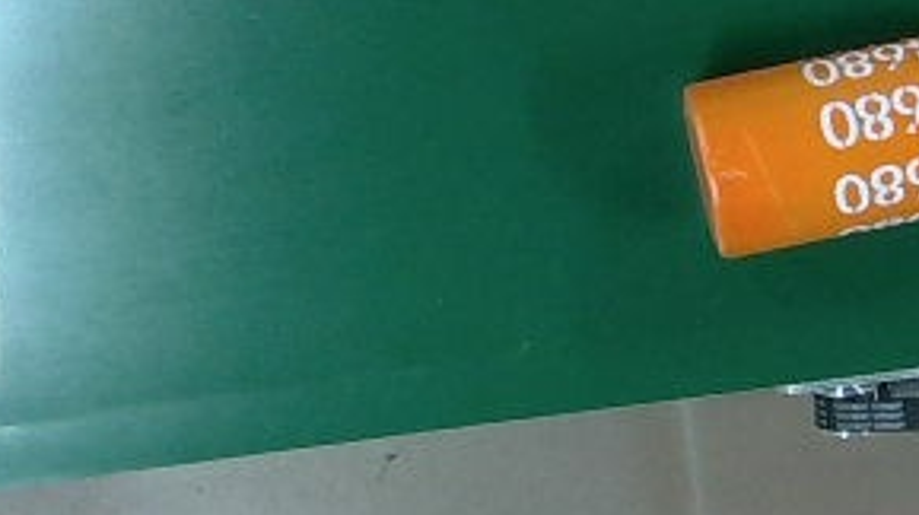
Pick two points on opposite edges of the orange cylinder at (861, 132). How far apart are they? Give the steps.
Physical size ≈ 4.7 cm
Edges: (845, 51), (882, 228)
Size in pixels = √((882 - 845)² + (228 - 51)²) = 181 px
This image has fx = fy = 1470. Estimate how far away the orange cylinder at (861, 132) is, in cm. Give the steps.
Depth = focal length · physical size / size in pixels = 1470 · 4.7 / 181 = 38.2 cm
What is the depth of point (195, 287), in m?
0.402
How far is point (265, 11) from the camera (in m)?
0.392
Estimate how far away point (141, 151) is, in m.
0.397
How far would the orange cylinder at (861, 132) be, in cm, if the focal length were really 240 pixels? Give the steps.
Depth = focal length · physical size / size in pixels = 240 · 4.7 / 181 = 6.2 cm
